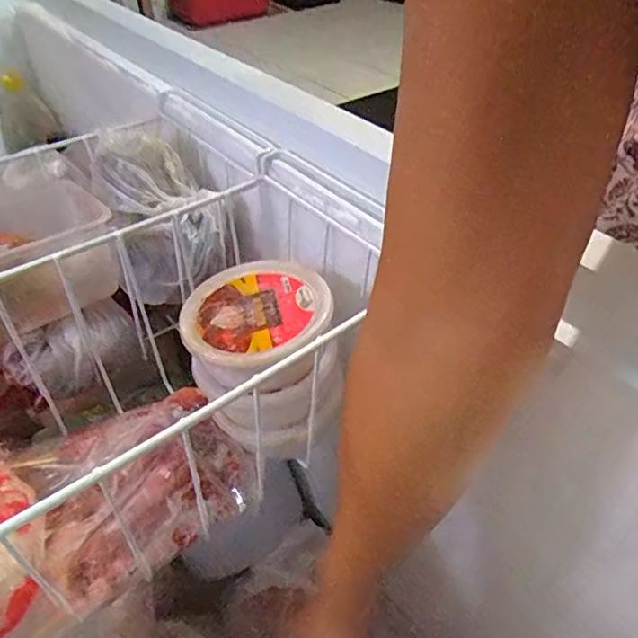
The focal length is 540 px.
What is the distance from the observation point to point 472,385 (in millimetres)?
279

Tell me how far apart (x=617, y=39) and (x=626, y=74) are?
0.01m

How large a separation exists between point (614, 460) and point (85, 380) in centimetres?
44.3

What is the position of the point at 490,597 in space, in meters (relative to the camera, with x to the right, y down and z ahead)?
(0.173, 0.281, 0.548)

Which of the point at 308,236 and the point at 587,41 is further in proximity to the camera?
the point at 308,236

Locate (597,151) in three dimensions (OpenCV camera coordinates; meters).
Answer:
(0.122, -0.073, 0.238)

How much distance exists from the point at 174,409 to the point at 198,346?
0.372 ft

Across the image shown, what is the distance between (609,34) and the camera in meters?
0.22

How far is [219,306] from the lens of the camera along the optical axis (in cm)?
43.3

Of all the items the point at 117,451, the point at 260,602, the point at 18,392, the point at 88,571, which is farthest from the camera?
the point at 260,602

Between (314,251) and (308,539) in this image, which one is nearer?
(314,251)

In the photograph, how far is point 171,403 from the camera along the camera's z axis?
19.26 inches

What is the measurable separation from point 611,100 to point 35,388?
19.34 inches

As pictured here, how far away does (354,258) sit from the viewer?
43.4 cm

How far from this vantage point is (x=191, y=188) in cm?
56.2

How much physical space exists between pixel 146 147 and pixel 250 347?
257 millimetres

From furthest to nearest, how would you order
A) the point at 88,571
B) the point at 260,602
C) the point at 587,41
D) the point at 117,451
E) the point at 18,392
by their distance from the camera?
1. the point at 260,602
2. the point at 18,392
3. the point at 117,451
4. the point at 88,571
5. the point at 587,41

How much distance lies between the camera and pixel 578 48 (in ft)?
0.75

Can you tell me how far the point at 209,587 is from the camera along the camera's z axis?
67.2 centimetres

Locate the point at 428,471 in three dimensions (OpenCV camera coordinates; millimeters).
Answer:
(63, 87, 311)

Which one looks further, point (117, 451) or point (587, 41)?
point (117, 451)

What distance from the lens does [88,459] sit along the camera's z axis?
43.9 centimetres

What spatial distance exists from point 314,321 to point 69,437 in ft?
0.78
